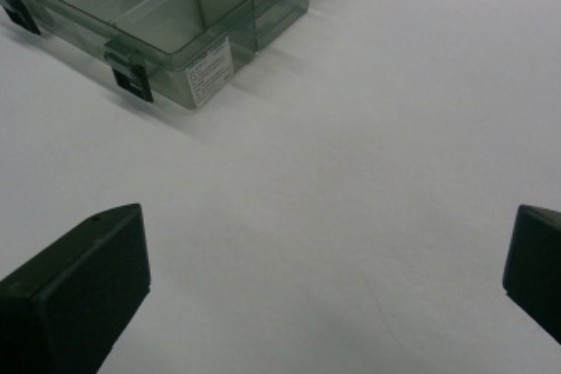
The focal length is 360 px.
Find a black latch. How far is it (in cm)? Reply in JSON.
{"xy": [127, 62], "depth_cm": 19.5}
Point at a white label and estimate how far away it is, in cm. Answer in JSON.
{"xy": [211, 70], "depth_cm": 20.7}
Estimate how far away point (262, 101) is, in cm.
22.1
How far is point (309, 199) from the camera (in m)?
0.186
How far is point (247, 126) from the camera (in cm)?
21.1
